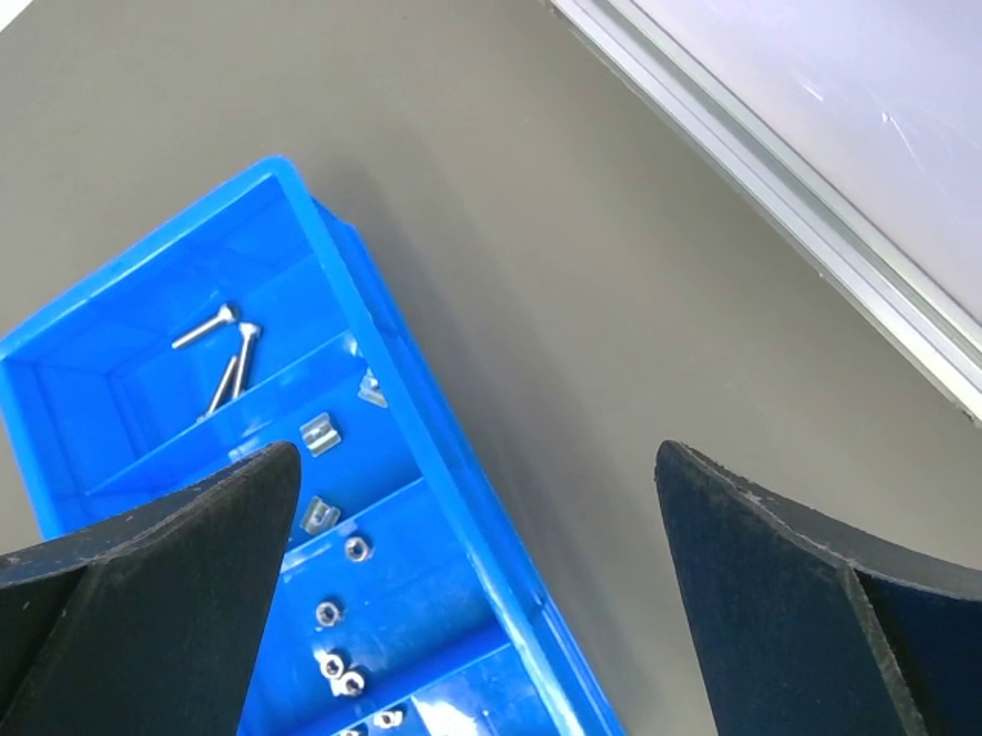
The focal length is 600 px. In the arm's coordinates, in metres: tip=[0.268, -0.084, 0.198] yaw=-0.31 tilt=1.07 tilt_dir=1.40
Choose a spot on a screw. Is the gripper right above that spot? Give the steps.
Screw: at (226, 315)
Spot straight below the gripper: (560, 469)
Gap right in the image ≈ -0.203 m
Gap up in the image ≈ 0.093 m
Image right, in the arm's axes = (cos(yaw), sin(yaw)) = (cos(-0.31), sin(-0.31)) = (0.952, -0.305)
Image up, in the arm's axes = (-sin(yaw), cos(yaw)) = (0.305, 0.952)
Move = gap right × image right + gap up × image up = -0.203 × (0.952, -0.305) + 0.093 × (0.305, 0.952) = (-0.165, 0.150) m
Target = tip + move = (0.268, -0.084) + (-0.165, 0.150) = (0.103, 0.066) m
Length of the move = √((-0.165)² + 0.150²) = 0.223 m
Lined up (within 0.02 m)? 0.223 ≥ 0.02, so no
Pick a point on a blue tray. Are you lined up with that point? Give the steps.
Blue tray: at (454, 635)
Spot straight below the gripper: (560, 469)
Gap right in the image ≈ -0.058 m
Gap up in the image ≈ -0.090 m
Image right, in the arm's axes = (cos(yaw), sin(yaw)) = (cos(-0.31), sin(-0.31)) = (0.952, -0.305)
Image up, in the arm's axes = (-sin(yaw), cos(yaw)) = (0.305, 0.952)
Move = gap right × image right + gap up × image up = -0.058 × (0.952, -0.305) + (-0.090) × (0.305, 0.952) = (-0.083, -0.068) m
Target = tip + move = (0.268, -0.084) + (-0.083, -0.068) = (0.185, -0.152) m
Length of the move = √((-0.083)² + (-0.068)²) = 0.107 m
Lined up (within 0.02 m)? 0.107 ≥ 0.02, so no
